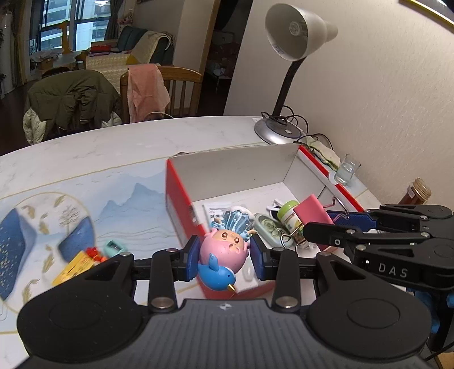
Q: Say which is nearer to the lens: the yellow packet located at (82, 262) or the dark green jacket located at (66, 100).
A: the yellow packet
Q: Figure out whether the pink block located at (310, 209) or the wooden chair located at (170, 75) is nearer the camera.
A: the pink block
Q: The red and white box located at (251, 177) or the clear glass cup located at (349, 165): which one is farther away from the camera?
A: the clear glass cup
